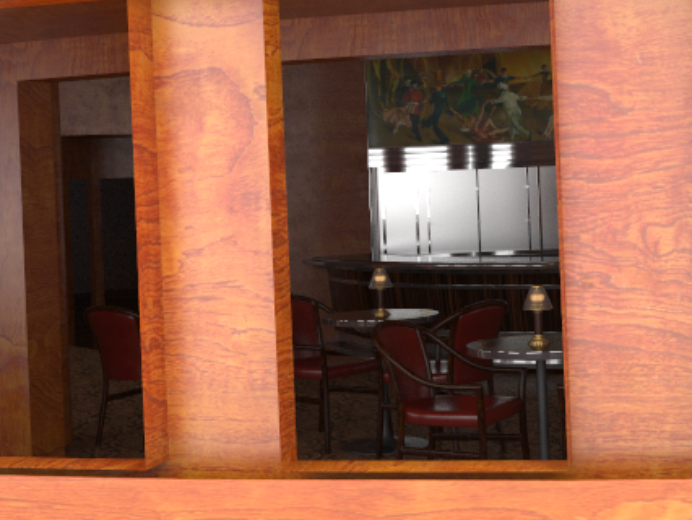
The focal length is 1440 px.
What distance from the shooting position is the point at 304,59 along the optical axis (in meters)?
6.93

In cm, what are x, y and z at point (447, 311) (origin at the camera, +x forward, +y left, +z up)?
(1401, -99, -49)

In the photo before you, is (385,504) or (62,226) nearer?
(385,504)

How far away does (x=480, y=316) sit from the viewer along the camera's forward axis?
7.37 meters

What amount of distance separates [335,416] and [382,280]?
58.0 inches

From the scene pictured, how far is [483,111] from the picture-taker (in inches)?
629

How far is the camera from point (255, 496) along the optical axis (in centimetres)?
423

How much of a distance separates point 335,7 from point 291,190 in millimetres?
9358

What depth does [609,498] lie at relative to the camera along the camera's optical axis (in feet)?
13.1

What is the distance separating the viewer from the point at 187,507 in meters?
4.29

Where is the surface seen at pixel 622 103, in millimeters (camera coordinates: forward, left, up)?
(4121, -803, 454)

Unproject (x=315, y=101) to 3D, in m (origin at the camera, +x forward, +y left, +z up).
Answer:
(15.81, 0.33, 1.74)

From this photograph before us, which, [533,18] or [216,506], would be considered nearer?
[216,506]

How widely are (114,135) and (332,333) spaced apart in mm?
3204

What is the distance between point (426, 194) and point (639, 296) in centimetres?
1215

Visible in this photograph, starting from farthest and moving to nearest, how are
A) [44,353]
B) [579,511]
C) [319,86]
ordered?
[319,86]
[44,353]
[579,511]

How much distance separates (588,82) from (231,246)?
1194mm

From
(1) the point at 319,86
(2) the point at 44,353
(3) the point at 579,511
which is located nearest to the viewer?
(3) the point at 579,511

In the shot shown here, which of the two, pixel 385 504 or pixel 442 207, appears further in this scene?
pixel 442 207

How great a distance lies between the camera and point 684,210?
4.11 meters

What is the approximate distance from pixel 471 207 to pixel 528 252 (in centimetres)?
83

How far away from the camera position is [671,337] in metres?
4.13

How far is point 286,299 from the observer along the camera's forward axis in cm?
435
